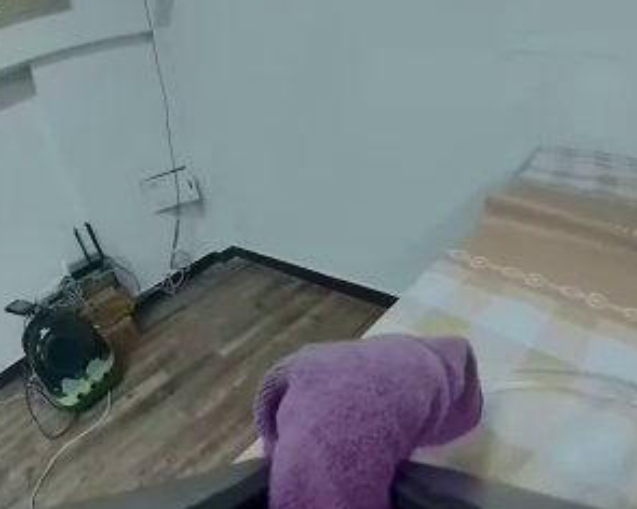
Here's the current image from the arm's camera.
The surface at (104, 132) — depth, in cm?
156.2
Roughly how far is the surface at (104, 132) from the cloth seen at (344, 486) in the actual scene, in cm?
201.9
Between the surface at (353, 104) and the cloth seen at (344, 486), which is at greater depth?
surface at (353, 104)
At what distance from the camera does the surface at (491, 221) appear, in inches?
13.1
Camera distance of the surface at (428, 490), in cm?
6.5
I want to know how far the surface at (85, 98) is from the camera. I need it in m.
1.452
